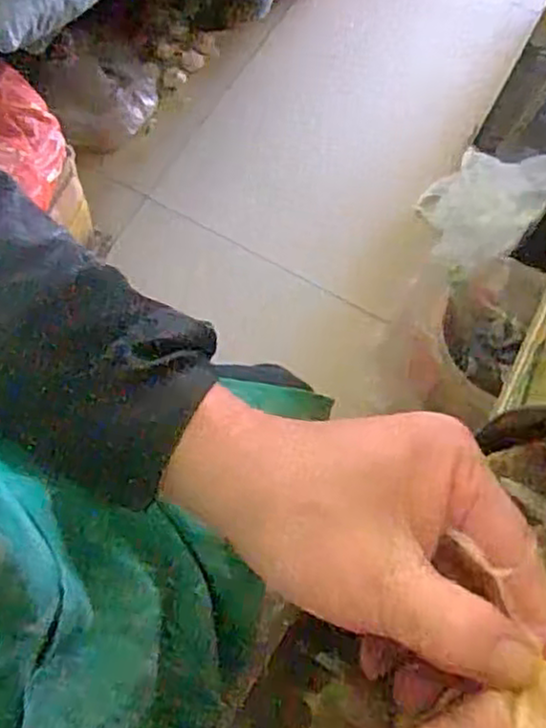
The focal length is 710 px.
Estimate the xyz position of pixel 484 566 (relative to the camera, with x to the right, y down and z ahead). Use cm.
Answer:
(6.7, 6.4, 24.7)

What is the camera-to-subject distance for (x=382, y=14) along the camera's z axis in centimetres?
154.6

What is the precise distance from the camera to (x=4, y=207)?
12.27 inches

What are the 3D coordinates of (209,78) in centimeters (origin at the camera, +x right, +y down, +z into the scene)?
(-13.4, -60.5, 144.1)

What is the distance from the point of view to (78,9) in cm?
83.5

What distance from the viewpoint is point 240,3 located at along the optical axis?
1.340m

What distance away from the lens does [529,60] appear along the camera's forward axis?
3.788ft

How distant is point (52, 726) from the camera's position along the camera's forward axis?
466 mm

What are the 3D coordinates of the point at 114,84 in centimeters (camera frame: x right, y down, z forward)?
(-30.6, -53.9, 129.1)

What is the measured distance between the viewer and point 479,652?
0.241 meters

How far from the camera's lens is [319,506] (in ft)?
0.822

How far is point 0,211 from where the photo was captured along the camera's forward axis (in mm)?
310
